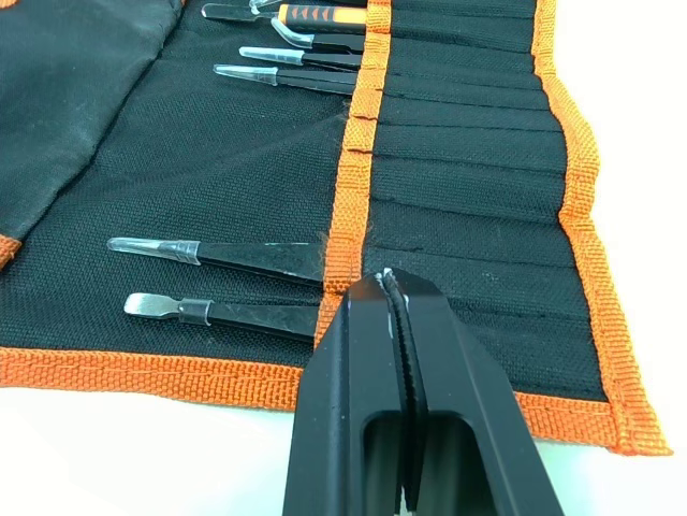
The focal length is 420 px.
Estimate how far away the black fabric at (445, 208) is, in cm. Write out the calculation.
Actual size ~ 5.7 cm
Opposite edges: (369, 221), (563, 189)
Apparent size = sqrt((563 - 369)**2 + (221 - 189)**2) = 197 px
Depth = focal length * actual size / apparent size = 420 * 5.7 / 197 = 12.2 cm
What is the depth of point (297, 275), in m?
0.108
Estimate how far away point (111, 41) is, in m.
0.159
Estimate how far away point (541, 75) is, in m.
0.155
